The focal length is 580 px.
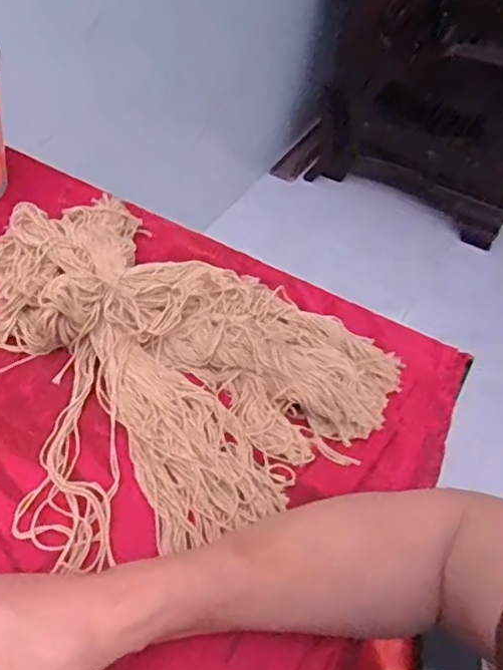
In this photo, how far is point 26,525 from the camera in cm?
37.4

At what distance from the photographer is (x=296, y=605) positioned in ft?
1.03

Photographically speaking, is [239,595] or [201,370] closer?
[239,595]

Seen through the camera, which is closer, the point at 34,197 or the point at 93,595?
the point at 93,595

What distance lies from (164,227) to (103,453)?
0.898 feet

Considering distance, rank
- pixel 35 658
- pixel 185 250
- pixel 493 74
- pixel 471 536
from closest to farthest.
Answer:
pixel 35 658 < pixel 471 536 < pixel 185 250 < pixel 493 74

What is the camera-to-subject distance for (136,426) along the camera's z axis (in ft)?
1.41

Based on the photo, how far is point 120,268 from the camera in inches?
19.72

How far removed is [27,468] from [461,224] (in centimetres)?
204.0

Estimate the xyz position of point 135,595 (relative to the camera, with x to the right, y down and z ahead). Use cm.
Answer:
(-6.1, 13.5, 29.1)

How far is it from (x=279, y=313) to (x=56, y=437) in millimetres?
215

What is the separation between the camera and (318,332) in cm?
50.6

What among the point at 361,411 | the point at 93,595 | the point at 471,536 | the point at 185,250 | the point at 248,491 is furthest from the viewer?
the point at 185,250

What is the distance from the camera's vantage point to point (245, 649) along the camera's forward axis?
0.35 metres

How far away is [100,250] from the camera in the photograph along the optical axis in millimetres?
504

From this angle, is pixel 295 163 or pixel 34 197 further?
pixel 295 163

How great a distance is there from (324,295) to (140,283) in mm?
178

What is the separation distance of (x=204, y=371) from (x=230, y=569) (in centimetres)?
19.4

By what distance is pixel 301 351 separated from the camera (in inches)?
18.90

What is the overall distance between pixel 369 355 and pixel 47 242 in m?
0.29

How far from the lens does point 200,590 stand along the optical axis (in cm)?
30.1

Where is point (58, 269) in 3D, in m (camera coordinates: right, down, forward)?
(-0.165, -0.056, 0.488)

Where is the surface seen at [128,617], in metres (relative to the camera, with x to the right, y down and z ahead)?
(-0.062, 0.143, 0.283)
